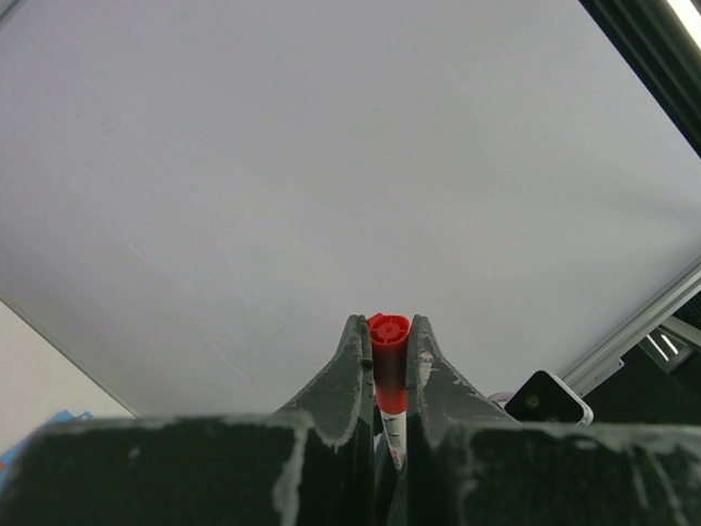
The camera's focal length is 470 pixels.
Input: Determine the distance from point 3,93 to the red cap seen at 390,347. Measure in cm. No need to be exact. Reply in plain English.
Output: Taking depth into account, point 3,93 and the red cap seen at 390,347 are 86 cm apart.
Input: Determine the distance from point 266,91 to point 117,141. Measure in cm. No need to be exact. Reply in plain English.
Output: Taking depth into account, point 266,91 and point 117,141 are 24 cm apart.
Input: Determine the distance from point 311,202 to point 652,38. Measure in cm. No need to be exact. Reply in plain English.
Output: Taking depth into account, point 311,202 and point 652,38 are 235 cm apart.
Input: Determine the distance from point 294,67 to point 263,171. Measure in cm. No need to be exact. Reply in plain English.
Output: Taking depth into account, point 294,67 and point 263,171 are 16 cm apart.
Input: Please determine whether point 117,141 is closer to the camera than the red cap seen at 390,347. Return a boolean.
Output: False
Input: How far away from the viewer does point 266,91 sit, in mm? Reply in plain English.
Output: From where the picture was taken, point 266,91 is about 722 mm away.
